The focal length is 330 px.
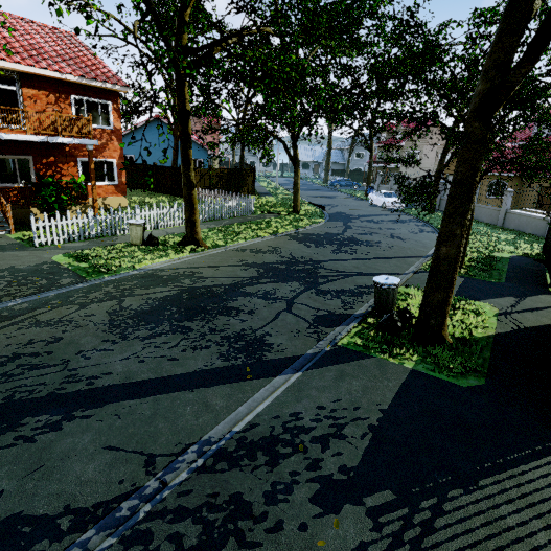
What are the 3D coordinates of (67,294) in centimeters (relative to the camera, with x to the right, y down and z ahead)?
(-540, 45, 912)

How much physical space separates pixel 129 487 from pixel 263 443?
1641mm

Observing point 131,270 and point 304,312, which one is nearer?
point 304,312

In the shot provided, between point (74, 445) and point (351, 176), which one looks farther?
point (351, 176)

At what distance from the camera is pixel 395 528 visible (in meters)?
3.61

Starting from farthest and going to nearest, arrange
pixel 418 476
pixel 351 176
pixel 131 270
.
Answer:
pixel 351 176 → pixel 131 270 → pixel 418 476

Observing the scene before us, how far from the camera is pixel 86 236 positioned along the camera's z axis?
13.7m

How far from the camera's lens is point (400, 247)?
15.5 meters

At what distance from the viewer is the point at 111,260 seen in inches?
457

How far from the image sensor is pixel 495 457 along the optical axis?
4.43 meters

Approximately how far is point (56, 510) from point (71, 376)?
246 cm

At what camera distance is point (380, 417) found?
16.7 ft

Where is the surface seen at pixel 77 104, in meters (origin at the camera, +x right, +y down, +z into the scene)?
(-10.02, -8.79, 17.05)

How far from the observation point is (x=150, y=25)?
41.1 feet

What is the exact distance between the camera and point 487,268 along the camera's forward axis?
1257 cm

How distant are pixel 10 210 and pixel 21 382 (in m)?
11.9

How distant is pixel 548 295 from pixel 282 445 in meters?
10.1

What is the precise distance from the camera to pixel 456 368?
630 centimetres

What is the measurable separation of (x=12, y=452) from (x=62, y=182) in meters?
16.4

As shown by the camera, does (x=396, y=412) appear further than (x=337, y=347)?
No

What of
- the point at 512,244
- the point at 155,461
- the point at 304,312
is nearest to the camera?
the point at 155,461

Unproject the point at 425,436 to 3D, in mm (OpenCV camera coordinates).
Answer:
(2111, 2242, 4755)

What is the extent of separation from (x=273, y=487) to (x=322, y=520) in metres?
0.65
